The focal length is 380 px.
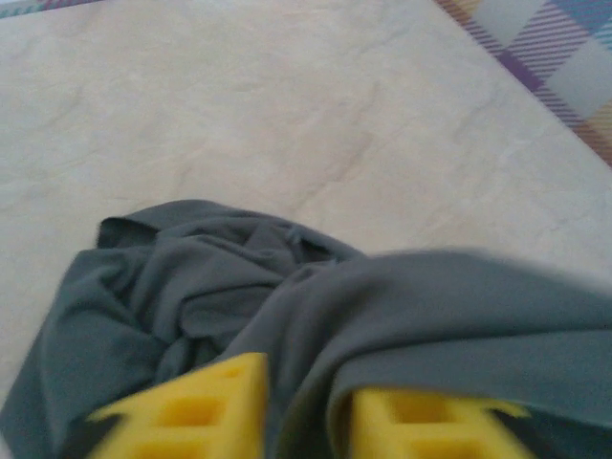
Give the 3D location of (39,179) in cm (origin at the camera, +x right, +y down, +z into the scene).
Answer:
(-22.7, -4.5, 32.4)

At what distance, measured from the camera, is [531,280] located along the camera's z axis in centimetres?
8.1

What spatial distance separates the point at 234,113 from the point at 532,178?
1.265ft

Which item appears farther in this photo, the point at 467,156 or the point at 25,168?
the point at 467,156

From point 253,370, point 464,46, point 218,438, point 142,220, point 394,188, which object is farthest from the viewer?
point 464,46

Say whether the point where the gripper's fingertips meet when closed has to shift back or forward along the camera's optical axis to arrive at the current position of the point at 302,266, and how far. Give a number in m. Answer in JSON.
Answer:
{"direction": "forward", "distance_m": 0.222}

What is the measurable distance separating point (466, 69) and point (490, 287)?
1.890 ft

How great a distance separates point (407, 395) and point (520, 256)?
41.6 centimetres

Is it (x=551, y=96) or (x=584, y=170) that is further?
(x=551, y=96)

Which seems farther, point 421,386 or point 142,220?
point 142,220

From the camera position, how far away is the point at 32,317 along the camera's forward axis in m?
0.276

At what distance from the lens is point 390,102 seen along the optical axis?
1.577ft

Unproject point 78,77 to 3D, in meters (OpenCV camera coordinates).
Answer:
(-0.227, -0.157, 0.380)

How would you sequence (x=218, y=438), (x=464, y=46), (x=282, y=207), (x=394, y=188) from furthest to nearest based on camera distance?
(x=464, y=46) → (x=394, y=188) → (x=282, y=207) → (x=218, y=438)

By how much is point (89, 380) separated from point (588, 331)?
0.784ft

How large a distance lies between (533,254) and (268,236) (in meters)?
0.318

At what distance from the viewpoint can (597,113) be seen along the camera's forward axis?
58.3cm

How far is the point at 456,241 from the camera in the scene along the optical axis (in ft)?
1.333

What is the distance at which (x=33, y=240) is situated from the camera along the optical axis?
0.984 ft

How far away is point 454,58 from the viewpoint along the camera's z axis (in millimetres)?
562

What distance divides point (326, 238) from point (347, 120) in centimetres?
17.9

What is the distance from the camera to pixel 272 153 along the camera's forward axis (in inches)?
15.65

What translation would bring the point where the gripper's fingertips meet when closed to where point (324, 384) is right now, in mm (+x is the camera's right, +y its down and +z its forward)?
(5, 0, -6)

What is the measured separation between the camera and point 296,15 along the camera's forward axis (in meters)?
0.513

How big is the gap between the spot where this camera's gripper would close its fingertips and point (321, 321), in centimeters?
1.4

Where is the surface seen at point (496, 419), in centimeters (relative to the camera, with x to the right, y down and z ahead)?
(3.2, 3.1, 6.1)

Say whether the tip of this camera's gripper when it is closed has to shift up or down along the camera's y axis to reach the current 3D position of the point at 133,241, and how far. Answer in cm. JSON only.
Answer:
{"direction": "up", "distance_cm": 2.7}
